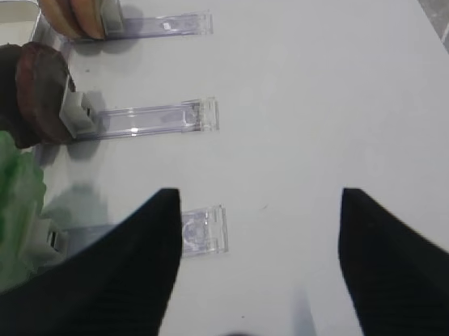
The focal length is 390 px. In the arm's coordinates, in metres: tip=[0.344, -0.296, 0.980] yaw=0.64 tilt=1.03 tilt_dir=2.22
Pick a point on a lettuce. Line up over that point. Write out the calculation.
Lettuce: pixel (16, 209)
Where the gripper would land: (264, 333)
Gap right in the image ≈ -0.145 m
Gap up in the image ≈ 0.052 m
Image right, in the arm's axes = (cos(yaw), sin(yaw)) = (cos(0.64), sin(0.64)) = (0.802, 0.597)
Image up, in the arm's axes = (-sin(yaw), cos(yaw)) = (-0.597, 0.802)
Move = gap right × image right + gap up × image up = -0.145 × (0.802, 0.597) + 0.052 × (-0.597, 0.802) = (-0.147, -0.045) m
Target = tip + move = (0.344, -0.296) + (-0.147, -0.045) = (0.197, -0.341) m
Length of the move = √((-0.147)² + (-0.045)²) = 0.154 m
Lined up before the move (within 0.02 m)? 0.154 ≥ 0.02, so no
